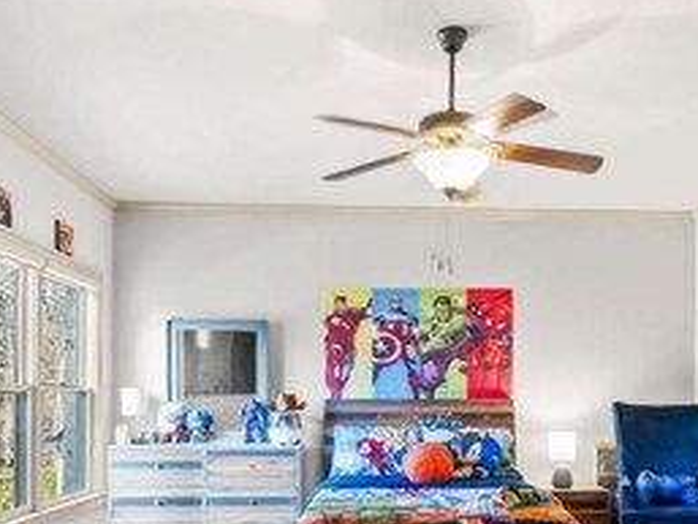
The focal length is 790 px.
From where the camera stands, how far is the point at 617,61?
355 cm

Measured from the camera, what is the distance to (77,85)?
4135 mm

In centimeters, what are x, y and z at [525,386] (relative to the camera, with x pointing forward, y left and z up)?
(612, -141, -100)

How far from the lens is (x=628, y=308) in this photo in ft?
20.4

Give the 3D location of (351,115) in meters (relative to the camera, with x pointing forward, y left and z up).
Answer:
(4.30, -0.03, 0.74)

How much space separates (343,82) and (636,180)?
8.28 feet

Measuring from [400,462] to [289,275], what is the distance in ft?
5.82

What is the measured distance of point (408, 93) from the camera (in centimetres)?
398

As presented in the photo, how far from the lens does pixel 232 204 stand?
6.31 m

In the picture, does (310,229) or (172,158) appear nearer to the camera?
(172,158)

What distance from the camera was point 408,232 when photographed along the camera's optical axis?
20.8ft

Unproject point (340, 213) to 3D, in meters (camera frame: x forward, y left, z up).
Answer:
(6.33, 0.04, 0.35)

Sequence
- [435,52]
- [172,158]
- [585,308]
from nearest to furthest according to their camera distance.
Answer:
[435,52] → [172,158] → [585,308]

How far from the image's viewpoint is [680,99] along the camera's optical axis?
3982 millimetres

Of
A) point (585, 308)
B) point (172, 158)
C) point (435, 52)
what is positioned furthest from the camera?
point (585, 308)

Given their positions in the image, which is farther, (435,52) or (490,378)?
(490,378)

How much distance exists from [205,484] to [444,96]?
319cm

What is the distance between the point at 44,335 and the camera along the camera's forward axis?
5.31 metres

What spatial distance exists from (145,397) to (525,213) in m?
3.31

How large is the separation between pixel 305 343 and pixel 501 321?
1549 millimetres

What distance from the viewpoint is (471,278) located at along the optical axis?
627 centimetres

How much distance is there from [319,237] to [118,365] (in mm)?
1835
